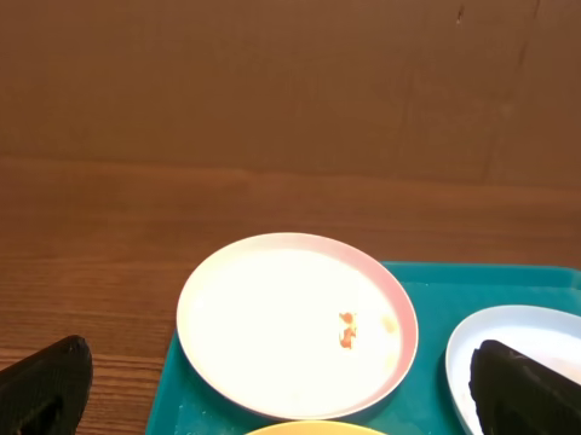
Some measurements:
**Would translating the gripper in the image's +x direction increase its horizontal distance from the tray @ (452, 290)? Reply YES or NO.**
NO

**Which side of the image would the white plate @ (271, 290) move toward on its way to the tray @ (452, 290), the left or the right?**
right

